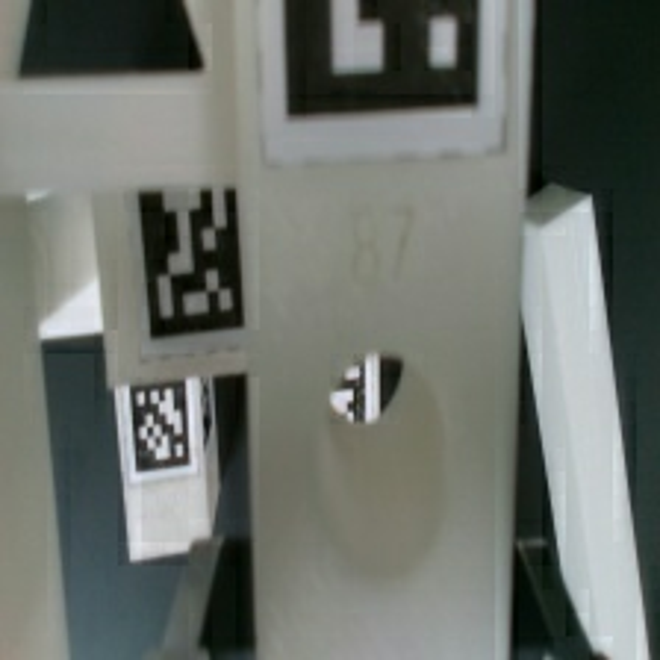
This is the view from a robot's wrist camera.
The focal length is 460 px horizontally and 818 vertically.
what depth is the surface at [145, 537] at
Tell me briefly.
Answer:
Looks like 18.0 cm.
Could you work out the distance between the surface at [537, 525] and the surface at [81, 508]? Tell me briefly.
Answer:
That's roughly 21.1 cm.
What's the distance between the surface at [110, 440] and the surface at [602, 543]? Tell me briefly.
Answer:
About 21.2 cm.
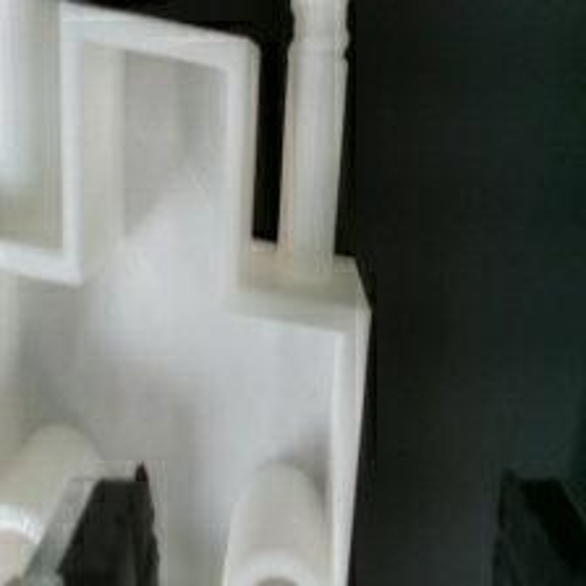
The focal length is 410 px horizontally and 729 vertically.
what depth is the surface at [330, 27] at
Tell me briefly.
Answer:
Looks like 9.7 cm.
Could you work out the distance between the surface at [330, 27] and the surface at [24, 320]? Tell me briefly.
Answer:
That's roughly 10.2 cm.
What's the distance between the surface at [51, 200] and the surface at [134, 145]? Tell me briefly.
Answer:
About 2.3 cm.
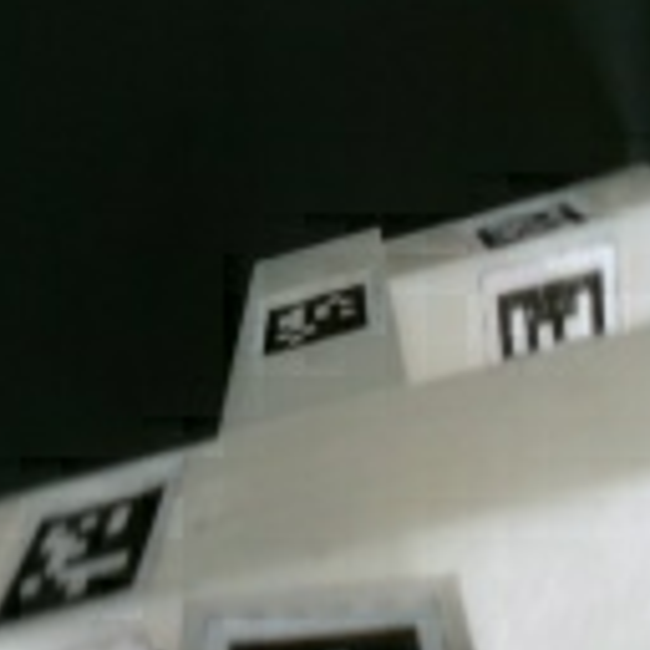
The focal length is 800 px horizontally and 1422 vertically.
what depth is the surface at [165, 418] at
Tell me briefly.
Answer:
Looks like 19.7 cm.
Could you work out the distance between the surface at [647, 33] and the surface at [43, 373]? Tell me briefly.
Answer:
That's roughly 15.0 cm.
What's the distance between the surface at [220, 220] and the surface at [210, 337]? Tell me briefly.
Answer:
About 1.7 cm.
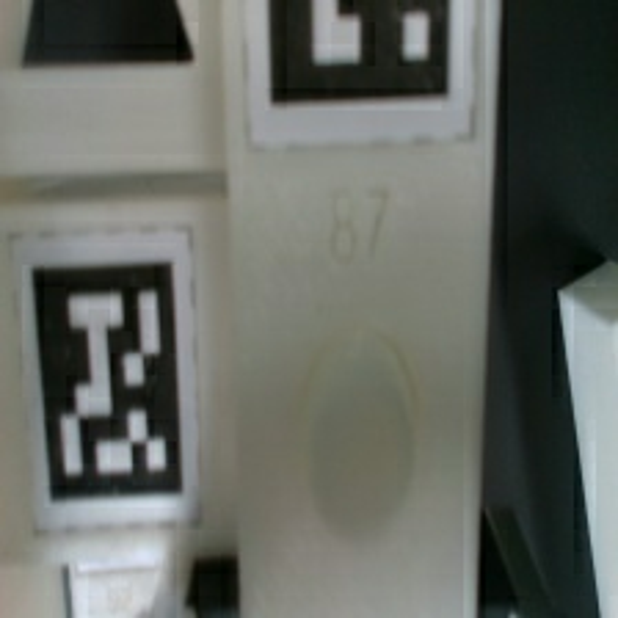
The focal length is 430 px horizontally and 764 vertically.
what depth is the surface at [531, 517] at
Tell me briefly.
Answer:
Looks like 17.7 cm.
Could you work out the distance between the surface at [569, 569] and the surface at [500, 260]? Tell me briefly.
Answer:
That's roughly 8.1 cm.
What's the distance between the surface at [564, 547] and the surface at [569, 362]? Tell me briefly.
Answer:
About 4.6 cm.
